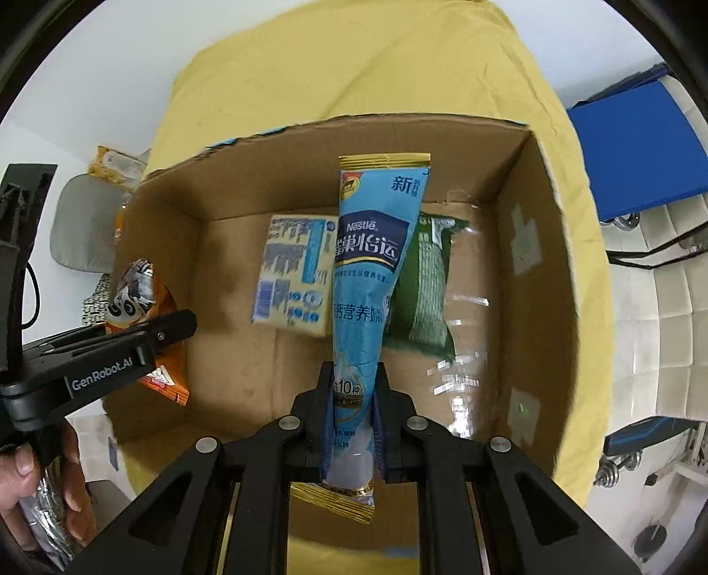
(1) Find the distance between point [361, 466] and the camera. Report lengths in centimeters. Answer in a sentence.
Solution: The camera is separated from point [361, 466] by 10.1 centimeters.
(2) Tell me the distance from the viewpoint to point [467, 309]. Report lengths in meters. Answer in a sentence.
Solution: The estimated depth of point [467, 309] from the camera is 0.203 meters.
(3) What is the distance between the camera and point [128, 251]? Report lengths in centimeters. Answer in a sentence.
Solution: Point [128, 251] sits 17.3 centimeters from the camera.
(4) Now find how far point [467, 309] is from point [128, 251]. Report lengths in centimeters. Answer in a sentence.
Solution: distance from point [128, 251] to point [467, 309] is roughly 28.6 centimeters
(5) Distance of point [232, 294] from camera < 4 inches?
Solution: no
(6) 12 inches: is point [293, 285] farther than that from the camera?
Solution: no
